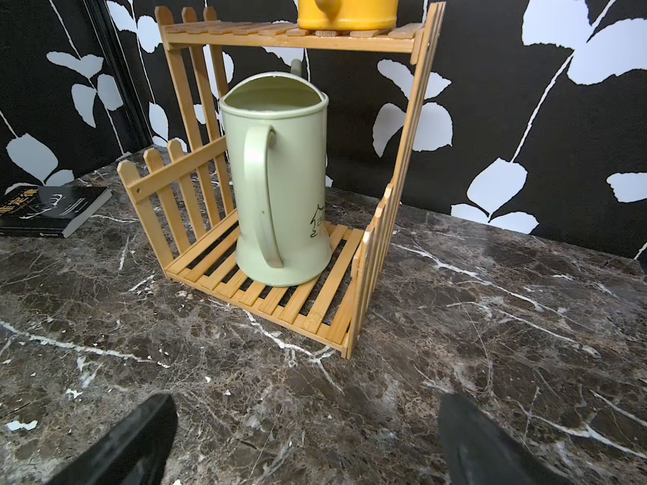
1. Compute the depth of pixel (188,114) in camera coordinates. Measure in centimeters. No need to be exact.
36cm
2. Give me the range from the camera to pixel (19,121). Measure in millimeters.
535mm
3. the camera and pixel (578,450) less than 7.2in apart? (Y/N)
N
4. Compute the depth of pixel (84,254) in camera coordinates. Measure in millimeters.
428mm
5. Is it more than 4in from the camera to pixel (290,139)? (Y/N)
Y
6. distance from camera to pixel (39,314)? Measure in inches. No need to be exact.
13in
